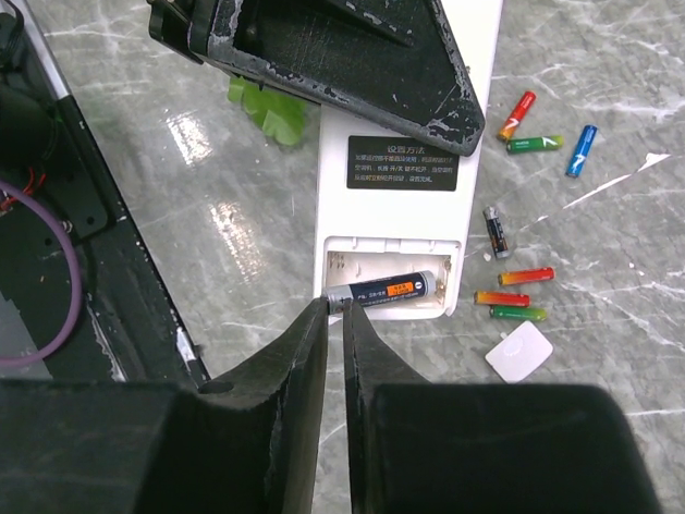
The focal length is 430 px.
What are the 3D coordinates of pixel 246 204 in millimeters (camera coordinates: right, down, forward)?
(-81, -45, 363)

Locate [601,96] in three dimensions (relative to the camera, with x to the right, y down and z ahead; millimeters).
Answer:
(218, -135, 352)

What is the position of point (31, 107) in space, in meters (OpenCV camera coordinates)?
(-0.242, -0.116, 0.333)

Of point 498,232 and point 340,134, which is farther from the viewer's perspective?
point 498,232

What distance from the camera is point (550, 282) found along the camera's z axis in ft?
1.16

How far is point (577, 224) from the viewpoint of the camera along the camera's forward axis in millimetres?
354

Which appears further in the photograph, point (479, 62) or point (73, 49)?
point (73, 49)

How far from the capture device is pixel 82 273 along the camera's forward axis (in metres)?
0.37

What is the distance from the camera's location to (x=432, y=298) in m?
0.16

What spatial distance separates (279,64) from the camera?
112 mm

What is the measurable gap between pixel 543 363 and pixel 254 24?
0.35 metres

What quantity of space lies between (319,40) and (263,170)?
0.25 m

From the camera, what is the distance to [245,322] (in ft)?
1.19

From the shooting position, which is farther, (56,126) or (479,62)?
(56,126)

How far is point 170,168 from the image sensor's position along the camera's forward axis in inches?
14.39

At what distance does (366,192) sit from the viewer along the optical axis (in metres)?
0.14

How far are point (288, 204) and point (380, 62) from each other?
9.75 inches

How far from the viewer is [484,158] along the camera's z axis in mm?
356

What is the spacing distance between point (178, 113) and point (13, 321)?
22.6 centimetres

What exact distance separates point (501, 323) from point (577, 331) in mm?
65

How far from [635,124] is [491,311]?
0.653 ft
